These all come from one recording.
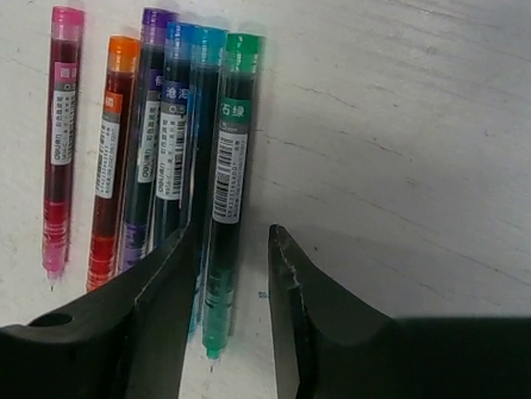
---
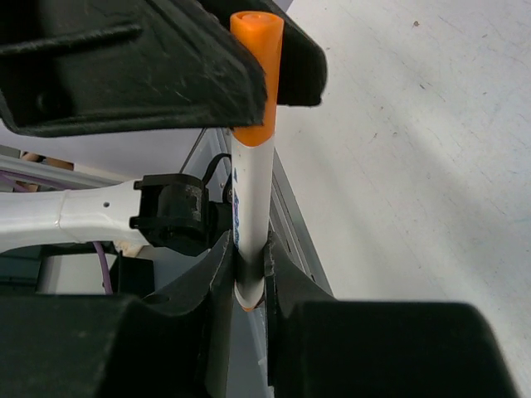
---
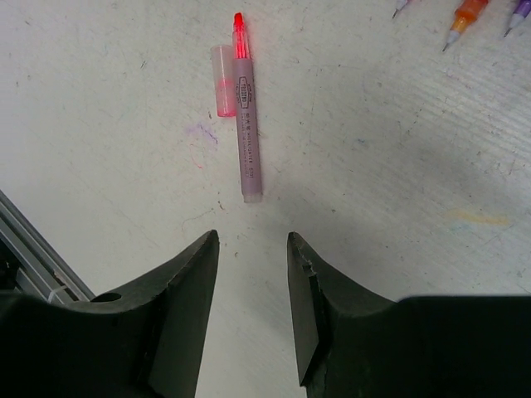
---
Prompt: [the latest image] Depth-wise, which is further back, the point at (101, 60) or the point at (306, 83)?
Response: point at (101, 60)

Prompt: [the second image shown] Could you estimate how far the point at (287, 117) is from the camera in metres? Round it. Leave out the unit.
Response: 0.44

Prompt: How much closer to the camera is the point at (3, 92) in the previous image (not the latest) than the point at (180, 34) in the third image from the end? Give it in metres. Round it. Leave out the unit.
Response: 0.05

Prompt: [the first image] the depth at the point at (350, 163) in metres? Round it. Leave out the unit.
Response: 0.14

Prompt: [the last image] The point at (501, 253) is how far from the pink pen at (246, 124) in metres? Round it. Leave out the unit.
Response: 0.14

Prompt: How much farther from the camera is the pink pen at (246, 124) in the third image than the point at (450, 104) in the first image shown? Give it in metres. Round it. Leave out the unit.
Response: 0.06

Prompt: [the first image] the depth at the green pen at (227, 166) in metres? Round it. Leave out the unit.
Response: 0.15

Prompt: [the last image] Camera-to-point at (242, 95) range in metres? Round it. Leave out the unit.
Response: 0.18

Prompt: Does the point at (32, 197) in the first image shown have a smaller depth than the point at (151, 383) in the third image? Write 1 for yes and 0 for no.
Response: 0

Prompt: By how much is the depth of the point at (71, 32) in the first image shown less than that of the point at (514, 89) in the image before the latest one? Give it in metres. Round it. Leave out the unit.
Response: 0.06

